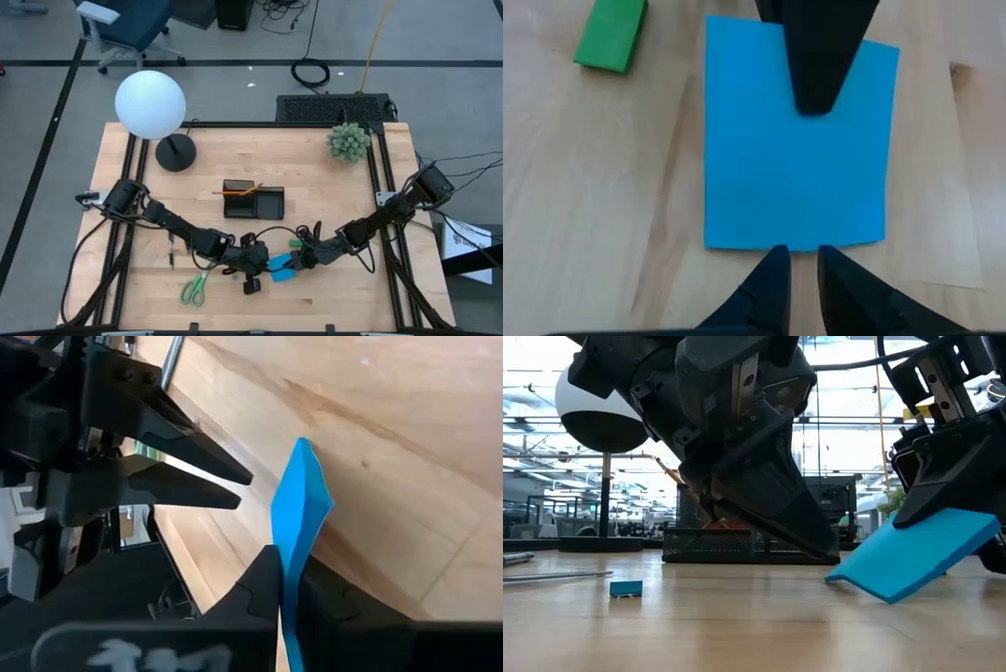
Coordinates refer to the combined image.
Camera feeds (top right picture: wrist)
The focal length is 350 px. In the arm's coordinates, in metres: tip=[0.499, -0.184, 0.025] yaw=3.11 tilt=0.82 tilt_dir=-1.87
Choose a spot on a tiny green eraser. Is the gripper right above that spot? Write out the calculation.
Tiny green eraser: at (612, 31)
Spot straight below the gripper: (785, 270)
Gap right in the image ≈ -0.076 m
Gap up in the image ≈ 0.094 m
Image right, in the arm's axes = (cos(yaw), sin(yaw)) = (cos(3.11), sin(3.11)) = (-1.000, 0.032)
Image up, in the arm's axes = (-sin(yaw), cos(yaw)) = (-0.032, -1.000)
Move = gap right * image right + gap up * image up = -0.076 * (-1.000, 0.032) + 0.094 * (-0.032, -1.000) = (0.073, -0.096) m
Goal = tip + move = (0.499, -0.184) + (0.073, -0.096) = (0.572, -0.280) m
Distance to move = sqrt(0.073^2 + (-0.096)^2) = 0.121 m
Lined up (within 0.02 m)? 0.121 >= 0.02, so no
